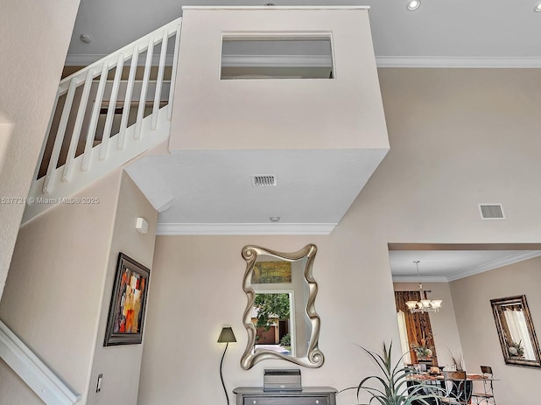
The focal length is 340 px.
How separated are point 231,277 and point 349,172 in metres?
1.93

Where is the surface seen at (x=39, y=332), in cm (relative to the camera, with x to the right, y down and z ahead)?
(-147, 83, 216)

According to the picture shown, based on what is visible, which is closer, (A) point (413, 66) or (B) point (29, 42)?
(B) point (29, 42)

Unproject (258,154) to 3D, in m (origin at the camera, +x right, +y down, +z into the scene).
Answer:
(-0.09, -0.37, 2.61)

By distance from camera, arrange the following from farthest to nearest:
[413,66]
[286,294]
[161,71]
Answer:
[413,66] → [286,294] → [161,71]

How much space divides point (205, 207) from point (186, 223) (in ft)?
1.87

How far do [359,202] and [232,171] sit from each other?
195cm

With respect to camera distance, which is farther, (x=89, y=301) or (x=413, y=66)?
(x=413, y=66)

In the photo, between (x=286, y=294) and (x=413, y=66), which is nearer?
(x=286, y=294)

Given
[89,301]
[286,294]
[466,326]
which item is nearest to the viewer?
[89,301]

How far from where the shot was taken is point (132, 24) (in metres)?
4.03

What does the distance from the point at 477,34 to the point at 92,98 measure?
4.64 m

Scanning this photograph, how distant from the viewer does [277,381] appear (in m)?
3.46

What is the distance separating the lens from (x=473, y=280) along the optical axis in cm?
795

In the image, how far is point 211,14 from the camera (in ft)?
9.79

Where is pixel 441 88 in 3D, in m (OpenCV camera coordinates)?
(2.32, -1.55, 4.66)

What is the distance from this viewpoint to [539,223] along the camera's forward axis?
4058 millimetres

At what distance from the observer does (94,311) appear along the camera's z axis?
7.20 feet

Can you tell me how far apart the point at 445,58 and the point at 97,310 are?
504 centimetres

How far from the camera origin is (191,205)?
354 cm

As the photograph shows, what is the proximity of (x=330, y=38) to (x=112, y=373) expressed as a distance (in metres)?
3.19

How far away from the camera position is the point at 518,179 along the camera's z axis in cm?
425

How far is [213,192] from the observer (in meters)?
3.22
